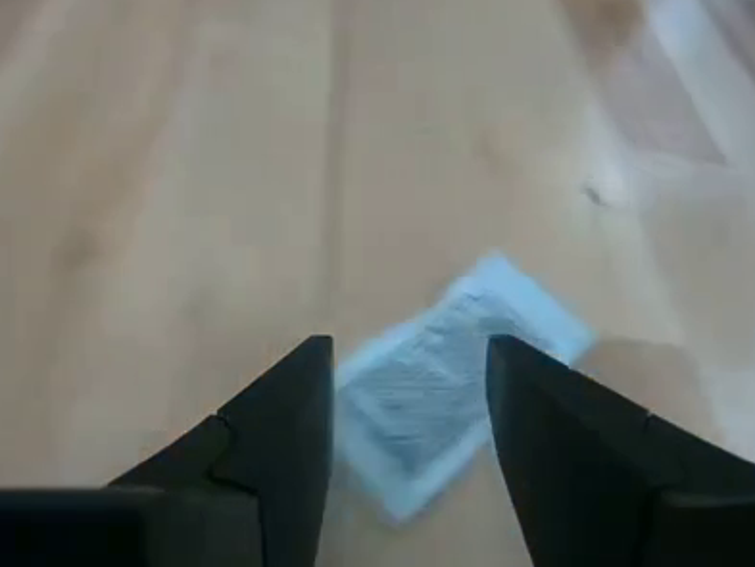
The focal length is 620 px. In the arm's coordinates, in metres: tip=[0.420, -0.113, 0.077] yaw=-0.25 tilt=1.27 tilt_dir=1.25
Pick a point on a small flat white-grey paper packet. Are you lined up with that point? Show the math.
Small flat white-grey paper packet: at (448, 379)
Where the gripper would land if lowered straight down: (390, 432)
Offset right in the picture: about 0.012 m
Offset up in the picture: about 0.013 m
Picture right, in the arm's axes = (cos(yaw), sin(yaw)) = (cos(-0.25), sin(-0.25)) = (0.969, -0.247)
Picture up, in the arm's axes = (-sin(yaw), cos(yaw)) = (0.247, 0.969)
Move = offset right * picture right + offset up * picture up = 0.012 * (0.969, -0.247) + 0.013 * (0.247, 0.969) = (0.015, 0.010) m
Goal = tip + move = (0.420, -0.113) + (0.015, 0.010) = (0.435, -0.103) m
Length of the move = sqrt(0.015^2 + 0.010^2) = 0.018 m
Lined up (within 0.02 m)? 0.018 < 0.02, so yes
